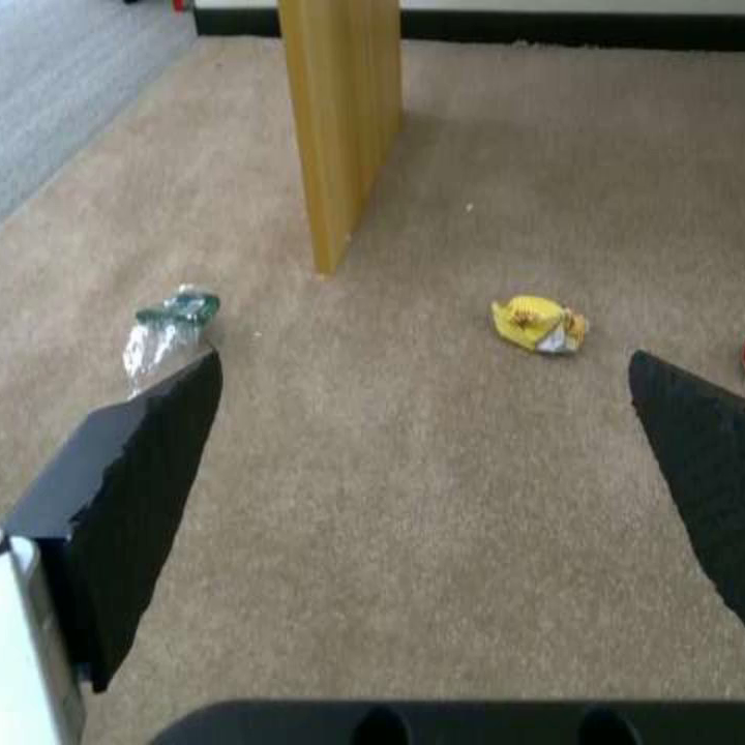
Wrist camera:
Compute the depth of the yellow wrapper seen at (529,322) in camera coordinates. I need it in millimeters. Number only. 543
